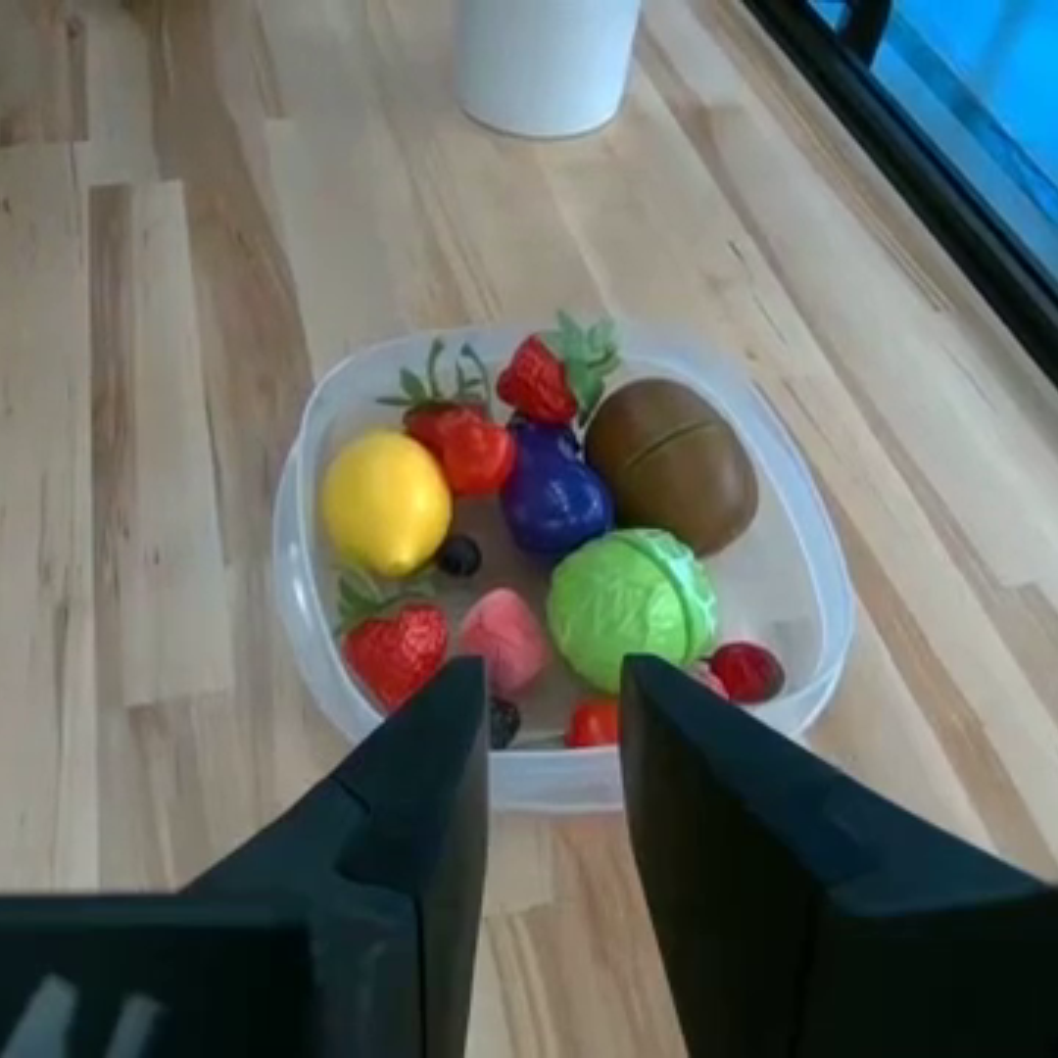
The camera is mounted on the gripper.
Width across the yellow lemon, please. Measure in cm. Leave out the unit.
4.5
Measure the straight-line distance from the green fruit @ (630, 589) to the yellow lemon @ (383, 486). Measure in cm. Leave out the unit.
8.4
